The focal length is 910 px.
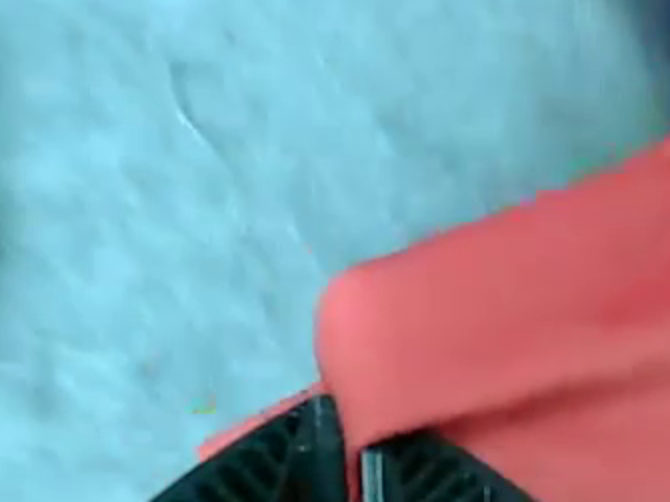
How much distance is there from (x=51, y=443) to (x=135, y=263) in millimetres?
44

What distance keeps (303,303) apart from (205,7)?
7.2cm

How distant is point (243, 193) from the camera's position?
21.4 centimetres

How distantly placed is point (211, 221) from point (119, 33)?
0.156ft

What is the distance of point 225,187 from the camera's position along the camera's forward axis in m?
0.214

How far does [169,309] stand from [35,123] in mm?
52

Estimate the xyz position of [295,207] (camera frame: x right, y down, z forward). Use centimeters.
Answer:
(-0.9, -1.0, 21.4)

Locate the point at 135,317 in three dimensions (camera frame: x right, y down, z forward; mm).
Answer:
(-46, 15, 211)

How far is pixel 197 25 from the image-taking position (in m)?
0.215

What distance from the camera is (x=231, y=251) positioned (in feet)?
0.698

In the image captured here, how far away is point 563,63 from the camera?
21.8cm

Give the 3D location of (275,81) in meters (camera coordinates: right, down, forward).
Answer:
(-0.014, -0.040, 0.215)

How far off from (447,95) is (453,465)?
119 millimetres

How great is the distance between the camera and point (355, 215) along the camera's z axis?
214mm

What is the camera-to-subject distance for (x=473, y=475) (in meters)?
0.114

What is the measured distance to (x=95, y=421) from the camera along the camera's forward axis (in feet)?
0.686

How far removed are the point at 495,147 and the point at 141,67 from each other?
0.085m

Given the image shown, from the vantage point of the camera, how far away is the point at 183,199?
0.213 m
